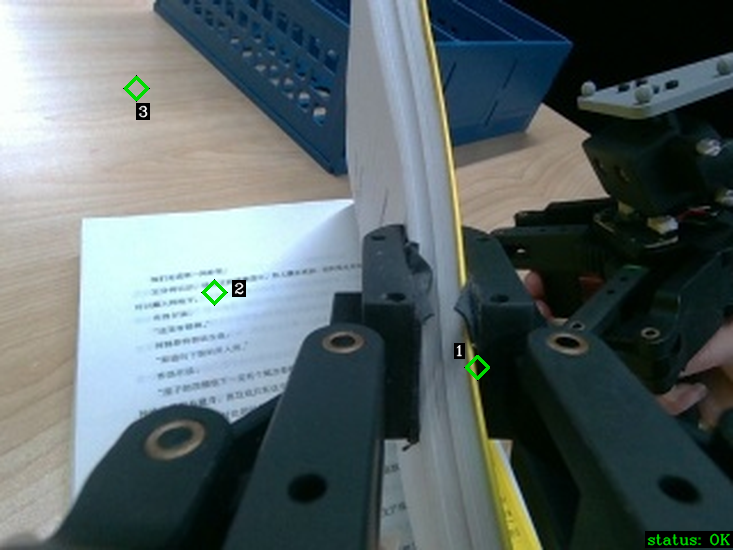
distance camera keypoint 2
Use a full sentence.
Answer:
The distance between the camera and keypoint 2 comes out to 23.7 centimeters.
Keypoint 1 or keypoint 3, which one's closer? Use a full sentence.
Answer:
Of the two, keypoint 3 and keypoint 1, the one nearest the camera is keypoint 1.
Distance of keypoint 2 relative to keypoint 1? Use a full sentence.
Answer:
The distance separating keypoint 1 and keypoint 2 is roughly 17.6 centimeters.
